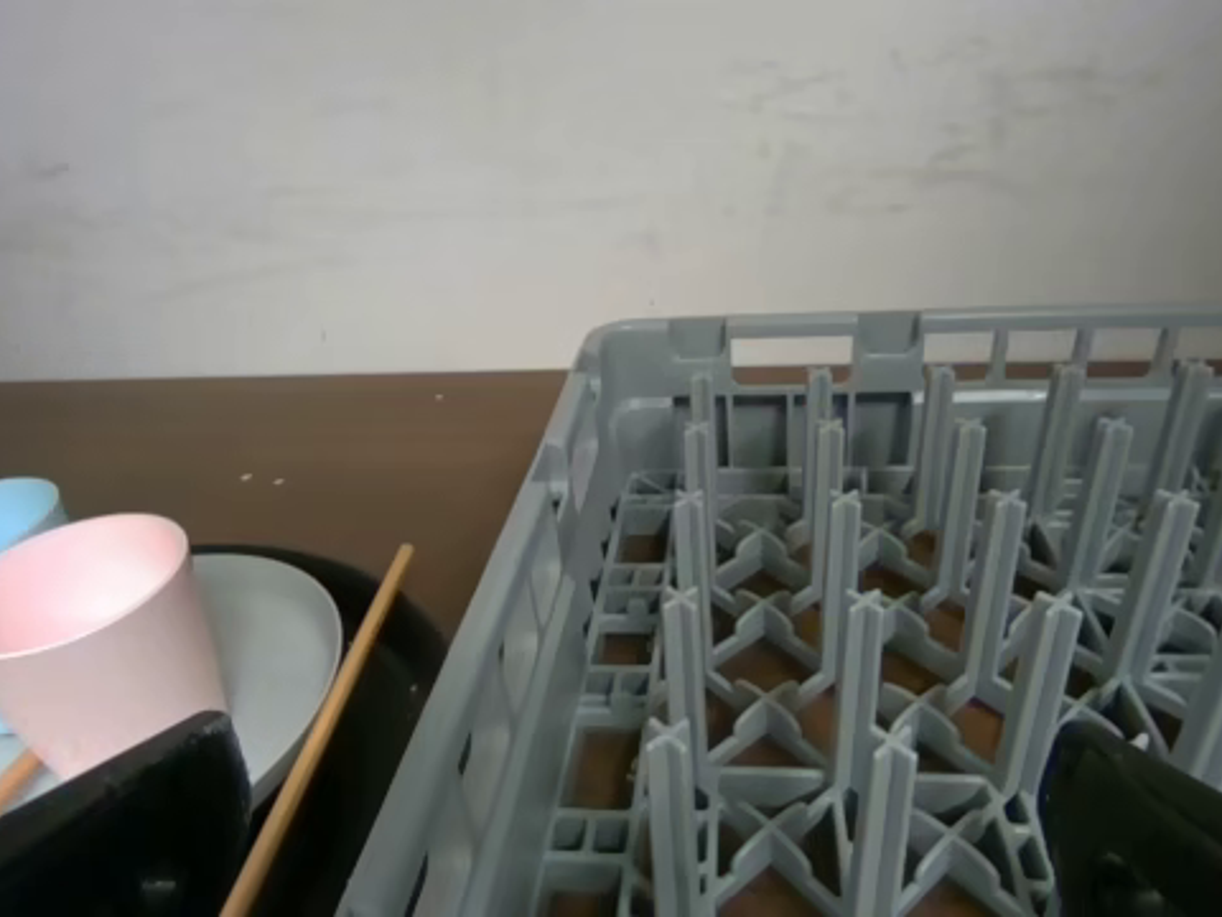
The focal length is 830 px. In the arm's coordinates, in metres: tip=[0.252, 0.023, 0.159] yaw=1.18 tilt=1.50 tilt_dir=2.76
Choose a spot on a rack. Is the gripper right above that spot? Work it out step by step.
Rack: at (973, 587)
Where the gripper would land: below the picture
Error right in the picture ≈ 0.114 m
Error up in the picture ≈ 0.177 m
Picture right, in the arm's axes = (cos(yaw), sin(yaw)) = (cos(1.18), sin(1.18)) = (0.381, 0.925)
Picture up, in the arm's axes = (-sin(yaw), cos(yaw)) = (-0.925, 0.381)
Move = error right × picture right + error up × picture up = 0.114 × (0.381, 0.925) + 0.177 × (-0.925, 0.381) = (-0.120, 0.173) m
Goal = tip + move = (0.252, 0.023) + (-0.120, 0.173) = (0.132, 0.196) m
Length of the move = √((-0.120)² + 0.173²) = 0.211 m
Lined up (within 0.02 m)? 0.211 ≥ 0.02, so no
